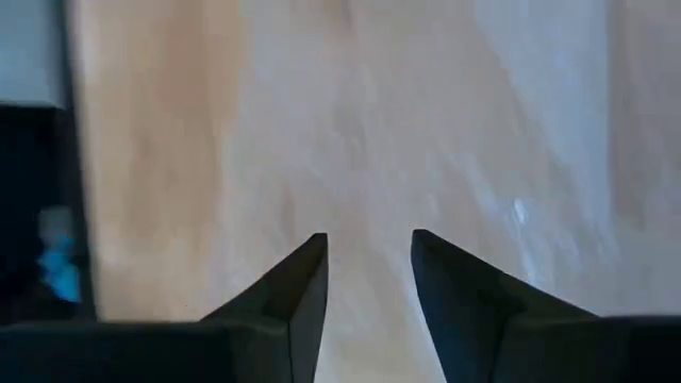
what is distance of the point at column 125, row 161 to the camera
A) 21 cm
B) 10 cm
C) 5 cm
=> A
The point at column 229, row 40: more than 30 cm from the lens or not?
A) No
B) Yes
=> A
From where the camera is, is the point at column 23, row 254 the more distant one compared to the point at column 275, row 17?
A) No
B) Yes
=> B
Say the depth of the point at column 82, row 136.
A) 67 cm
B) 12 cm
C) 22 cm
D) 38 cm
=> C
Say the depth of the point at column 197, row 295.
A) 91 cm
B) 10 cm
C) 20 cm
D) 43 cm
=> C
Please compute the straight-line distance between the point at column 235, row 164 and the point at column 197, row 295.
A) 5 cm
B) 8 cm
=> B
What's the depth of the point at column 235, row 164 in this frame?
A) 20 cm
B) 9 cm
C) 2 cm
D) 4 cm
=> A
